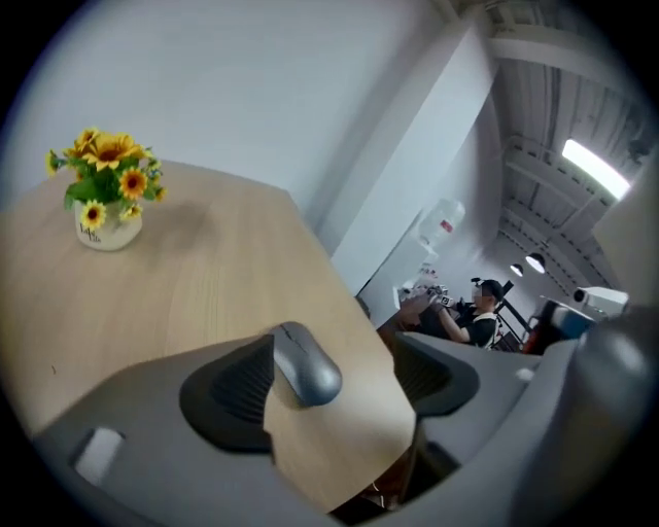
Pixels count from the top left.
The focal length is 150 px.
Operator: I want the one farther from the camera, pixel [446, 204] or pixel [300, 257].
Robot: Pixel [446, 204]
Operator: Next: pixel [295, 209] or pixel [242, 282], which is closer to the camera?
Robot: Pixel [242, 282]
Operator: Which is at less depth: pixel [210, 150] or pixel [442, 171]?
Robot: Pixel [210, 150]
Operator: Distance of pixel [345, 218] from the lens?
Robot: Around 34.8 inches
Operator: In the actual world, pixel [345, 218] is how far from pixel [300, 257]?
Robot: Around 23.5 inches
